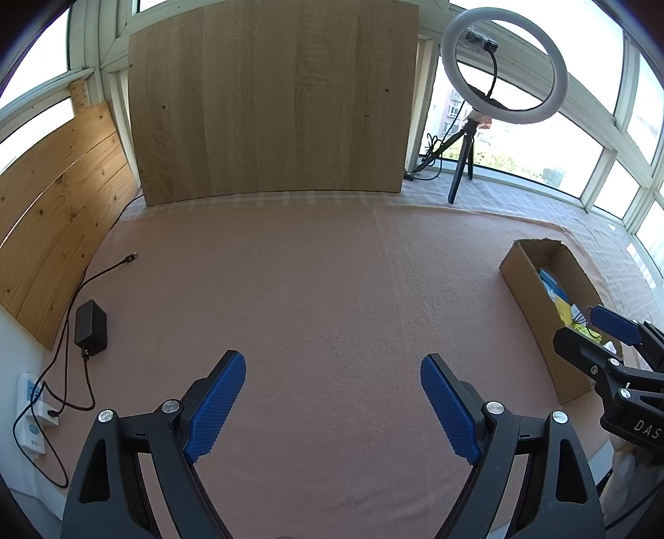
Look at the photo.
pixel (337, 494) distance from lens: 6.9 in
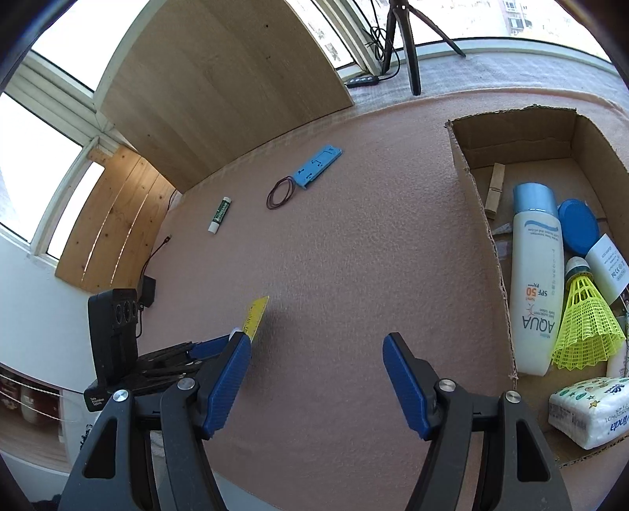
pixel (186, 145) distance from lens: 18.3 in
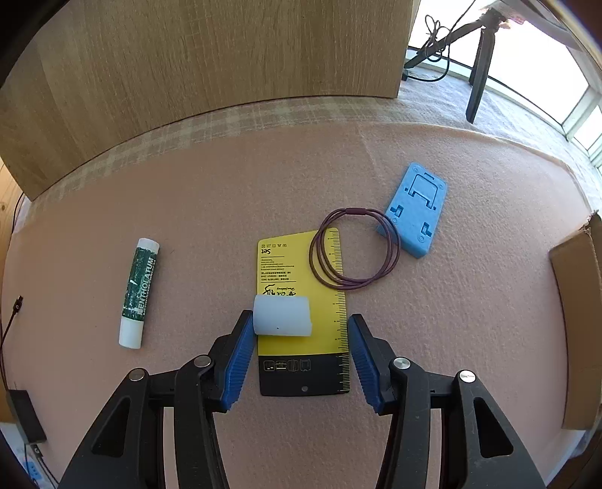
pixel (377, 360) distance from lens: 3.1 in
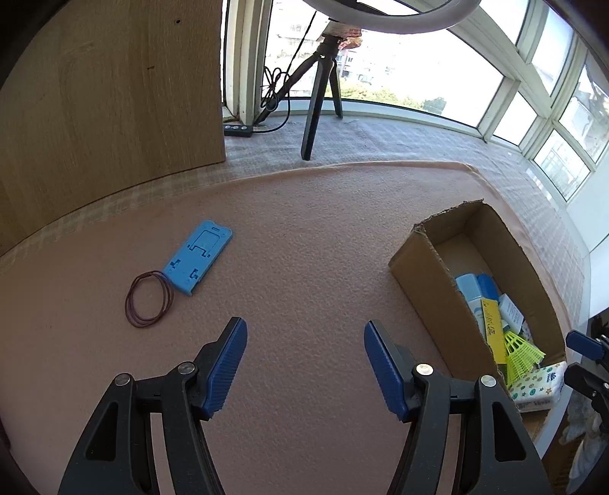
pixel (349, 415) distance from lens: 6.1 in
